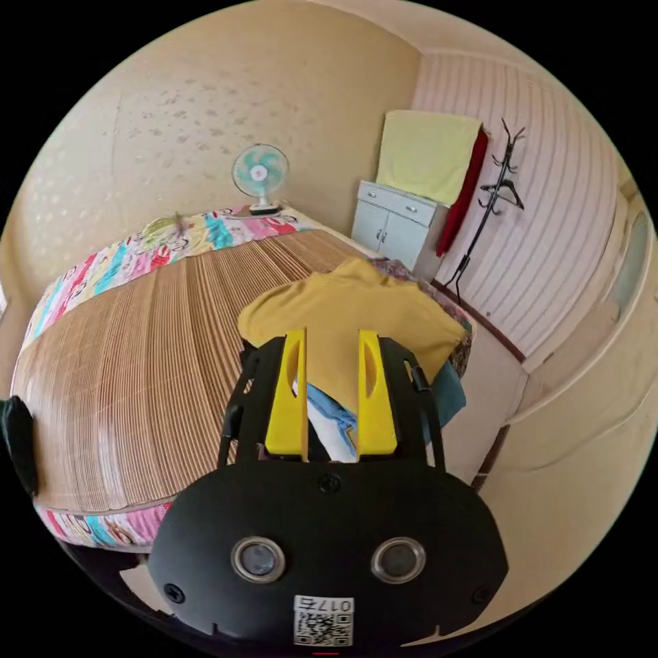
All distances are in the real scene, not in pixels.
The point at (308, 208) to the point at (353, 201), how far?
approximately 0.55 m
How far is the point at (308, 208) from where the picture was taken?
approximately 1.59 m
depth from camera for the point at (353, 201)
approximately 1.77 m
Can you tell how far the point at (336, 222) is from the camera?
approximately 1.85 m
What is the distance between the camera and the point at (261, 247)?
approximately 0.77 m
In terms of distance to the camera, which is greater: the point at (222, 209) or the point at (176, 398)?
the point at (222, 209)
